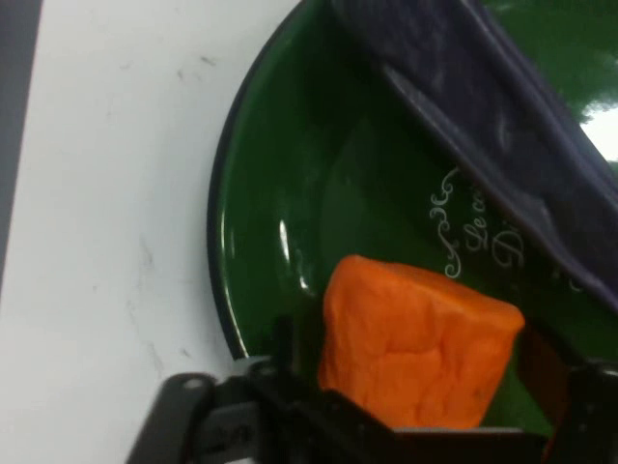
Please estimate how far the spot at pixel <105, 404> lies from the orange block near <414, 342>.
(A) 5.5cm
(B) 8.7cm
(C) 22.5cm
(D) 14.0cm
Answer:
D
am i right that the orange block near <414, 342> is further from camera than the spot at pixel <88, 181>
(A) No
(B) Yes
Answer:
A
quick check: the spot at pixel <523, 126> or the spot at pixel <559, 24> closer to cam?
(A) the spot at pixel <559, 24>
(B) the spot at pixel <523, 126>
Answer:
B
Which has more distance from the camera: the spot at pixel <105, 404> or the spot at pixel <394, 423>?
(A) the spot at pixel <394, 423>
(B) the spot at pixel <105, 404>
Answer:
B
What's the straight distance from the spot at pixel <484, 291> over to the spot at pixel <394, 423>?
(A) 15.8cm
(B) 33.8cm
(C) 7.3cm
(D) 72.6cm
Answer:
C
